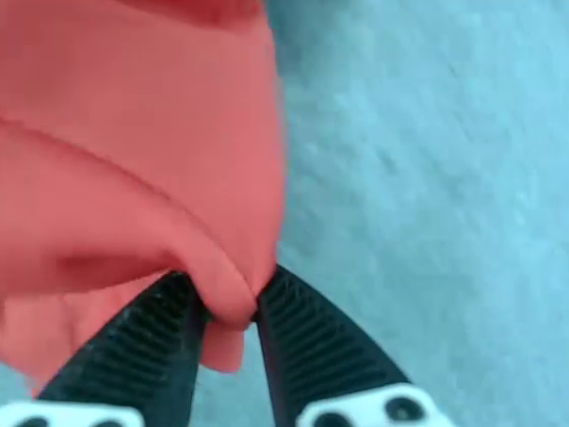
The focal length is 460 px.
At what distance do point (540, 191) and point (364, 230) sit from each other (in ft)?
0.32

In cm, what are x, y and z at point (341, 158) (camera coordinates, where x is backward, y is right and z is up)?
(-20.1, 2.5, 2.4)

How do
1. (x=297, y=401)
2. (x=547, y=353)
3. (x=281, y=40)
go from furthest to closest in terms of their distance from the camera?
(x=547, y=353), (x=281, y=40), (x=297, y=401)

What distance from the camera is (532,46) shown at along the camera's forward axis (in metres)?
0.23

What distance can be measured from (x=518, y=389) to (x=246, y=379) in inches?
5.65

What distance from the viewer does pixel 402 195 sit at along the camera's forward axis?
212 mm

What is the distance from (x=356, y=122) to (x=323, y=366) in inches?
5.19

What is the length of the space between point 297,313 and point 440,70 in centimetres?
15.2

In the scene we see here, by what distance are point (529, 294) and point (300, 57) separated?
0.16 metres

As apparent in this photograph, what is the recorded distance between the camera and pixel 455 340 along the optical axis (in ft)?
0.75

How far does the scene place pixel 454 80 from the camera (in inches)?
8.43

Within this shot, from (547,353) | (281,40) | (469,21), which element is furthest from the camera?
(547,353)

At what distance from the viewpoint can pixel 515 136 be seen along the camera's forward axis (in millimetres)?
228

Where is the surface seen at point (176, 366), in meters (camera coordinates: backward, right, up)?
(-0.092, -0.021, -0.030)

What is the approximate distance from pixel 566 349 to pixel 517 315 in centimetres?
4.0

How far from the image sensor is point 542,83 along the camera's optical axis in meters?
0.23

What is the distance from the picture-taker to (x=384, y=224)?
0.689 feet

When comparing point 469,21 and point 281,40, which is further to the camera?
point 469,21

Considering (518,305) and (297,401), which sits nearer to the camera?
(297,401)

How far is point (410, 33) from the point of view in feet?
0.68

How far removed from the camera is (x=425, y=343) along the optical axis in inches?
8.80

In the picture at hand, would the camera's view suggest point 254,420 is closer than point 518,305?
Yes

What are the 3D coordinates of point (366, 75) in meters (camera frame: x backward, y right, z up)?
(-0.202, 0.035, 0.060)
